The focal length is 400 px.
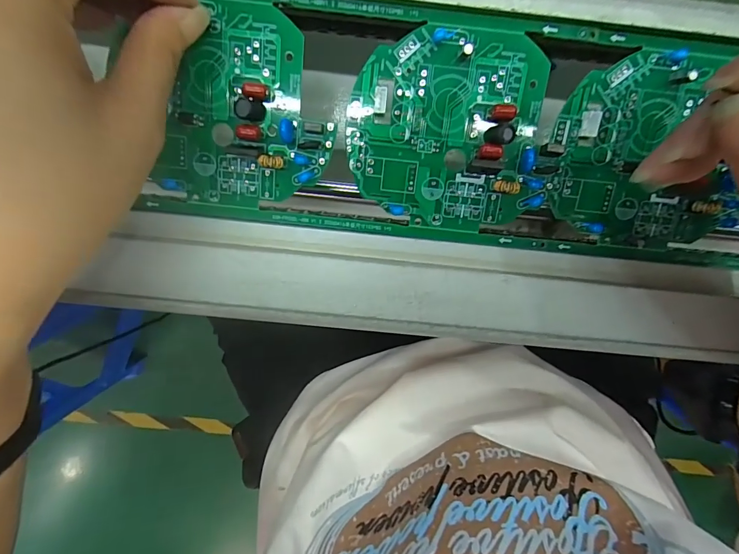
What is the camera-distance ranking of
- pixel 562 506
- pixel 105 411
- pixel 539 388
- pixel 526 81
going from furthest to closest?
pixel 105 411
pixel 539 388
pixel 562 506
pixel 526 81

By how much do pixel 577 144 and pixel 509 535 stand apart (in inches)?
7.08

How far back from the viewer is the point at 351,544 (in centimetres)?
20.6

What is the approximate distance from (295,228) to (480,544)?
164 mm

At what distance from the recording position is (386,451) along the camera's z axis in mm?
247

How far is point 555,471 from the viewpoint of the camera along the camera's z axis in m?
0.213

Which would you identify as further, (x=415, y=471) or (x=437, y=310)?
(x=415, y=471)

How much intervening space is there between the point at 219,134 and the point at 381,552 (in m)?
0.211

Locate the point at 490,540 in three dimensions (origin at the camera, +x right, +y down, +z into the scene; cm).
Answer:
(5.4, 11.7, 17.7)

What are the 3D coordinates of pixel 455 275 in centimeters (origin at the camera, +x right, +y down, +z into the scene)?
(4.1, -0.1, 19.0)

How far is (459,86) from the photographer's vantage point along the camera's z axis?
174mm

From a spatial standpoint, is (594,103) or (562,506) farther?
(562,506)

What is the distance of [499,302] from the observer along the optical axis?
0.192 meters

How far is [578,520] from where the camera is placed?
194 millimetres

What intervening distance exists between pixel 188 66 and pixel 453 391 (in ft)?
0.763

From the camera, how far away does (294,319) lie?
7.64 inches

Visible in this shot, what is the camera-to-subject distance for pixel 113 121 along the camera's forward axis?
118 mm

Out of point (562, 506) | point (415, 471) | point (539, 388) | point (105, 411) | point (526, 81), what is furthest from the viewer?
point (105, 411)

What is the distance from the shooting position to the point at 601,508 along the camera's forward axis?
201 mm

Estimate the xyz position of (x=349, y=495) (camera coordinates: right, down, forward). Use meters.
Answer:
(-0.011, 0.124, 0.228)

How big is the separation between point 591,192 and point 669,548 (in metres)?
0.166

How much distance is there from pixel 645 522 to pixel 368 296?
0.573ft

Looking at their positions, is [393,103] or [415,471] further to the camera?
[415,471]
